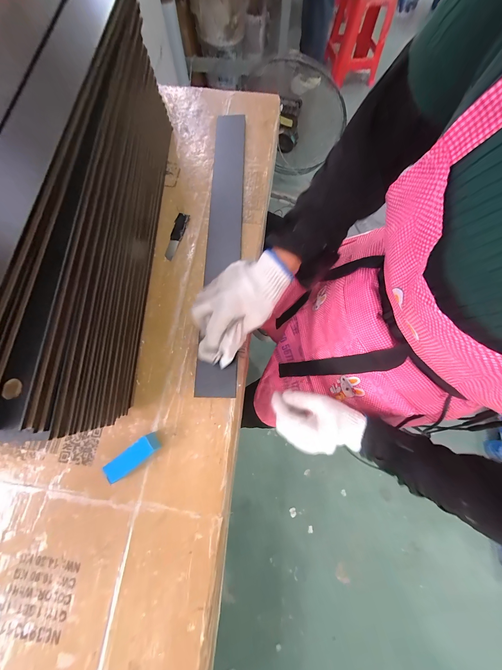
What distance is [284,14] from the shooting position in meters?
1.065

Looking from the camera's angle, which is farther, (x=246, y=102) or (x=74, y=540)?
(x=246, y=102)

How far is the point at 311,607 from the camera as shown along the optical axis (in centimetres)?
85.3

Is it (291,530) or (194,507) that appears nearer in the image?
(194,507)

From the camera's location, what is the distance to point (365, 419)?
1.067ft

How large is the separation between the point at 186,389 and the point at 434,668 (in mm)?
1465

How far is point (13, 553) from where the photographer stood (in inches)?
10.95

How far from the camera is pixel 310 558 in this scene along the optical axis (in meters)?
0.901

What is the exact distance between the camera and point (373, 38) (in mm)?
1397

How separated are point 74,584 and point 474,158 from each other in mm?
565

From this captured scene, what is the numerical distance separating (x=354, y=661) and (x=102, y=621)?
1.152 metres

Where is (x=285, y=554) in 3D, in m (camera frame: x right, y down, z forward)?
(0.142, 0.891, 0.902)

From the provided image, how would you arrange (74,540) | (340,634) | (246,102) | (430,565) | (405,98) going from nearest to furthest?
(405,98)
(74,540)
(246,102)
(340,634)
(430,565)

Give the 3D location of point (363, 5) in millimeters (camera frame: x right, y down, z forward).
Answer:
(627, -1843, 1242)

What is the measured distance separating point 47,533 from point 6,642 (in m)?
0.102

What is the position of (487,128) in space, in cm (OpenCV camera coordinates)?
(14.9, -13.0, 14.0)

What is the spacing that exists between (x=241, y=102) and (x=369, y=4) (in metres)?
1.692

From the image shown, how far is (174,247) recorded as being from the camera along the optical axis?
16.24 inches

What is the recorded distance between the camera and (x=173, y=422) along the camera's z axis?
1.063 ft

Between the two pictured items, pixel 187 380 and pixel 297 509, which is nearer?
pixel 187 380

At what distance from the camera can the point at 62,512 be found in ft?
0.952

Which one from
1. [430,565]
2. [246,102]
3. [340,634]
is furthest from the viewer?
[430,565]

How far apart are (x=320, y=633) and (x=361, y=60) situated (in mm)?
3078
